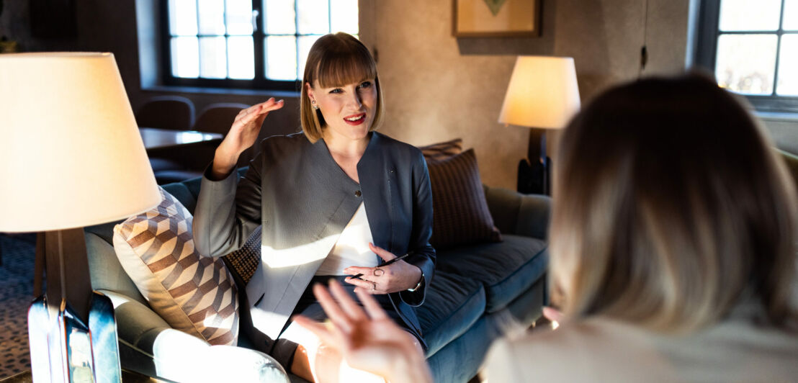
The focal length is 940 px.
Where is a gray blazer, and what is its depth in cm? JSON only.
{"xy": [317, 219], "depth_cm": 230.2}
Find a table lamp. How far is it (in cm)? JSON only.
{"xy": [539, 111], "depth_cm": 354.5}
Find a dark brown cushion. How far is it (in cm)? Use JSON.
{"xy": [459, 204], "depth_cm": 317.7}
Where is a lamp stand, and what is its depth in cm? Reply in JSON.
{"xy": [534, 166], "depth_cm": 376.8}
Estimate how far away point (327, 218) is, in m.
2.306
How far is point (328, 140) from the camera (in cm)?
238.4
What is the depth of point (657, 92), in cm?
142.0
